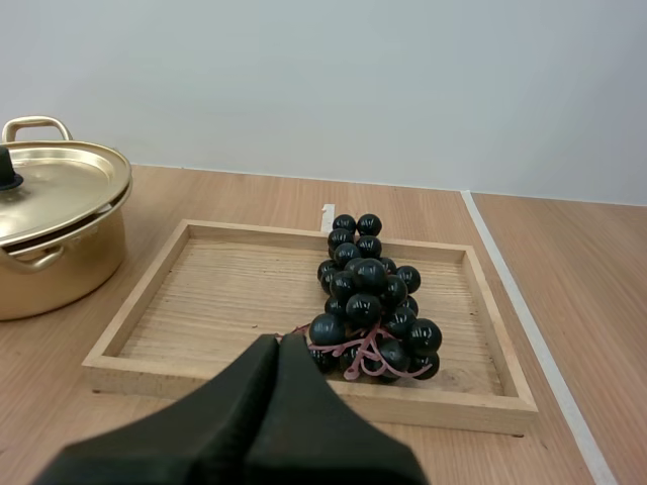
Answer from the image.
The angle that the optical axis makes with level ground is 36°.
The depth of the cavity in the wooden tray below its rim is 1.6 cm.
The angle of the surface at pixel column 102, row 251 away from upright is 12°.
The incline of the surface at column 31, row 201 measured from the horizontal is 6°.
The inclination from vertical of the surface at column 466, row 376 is 89°.
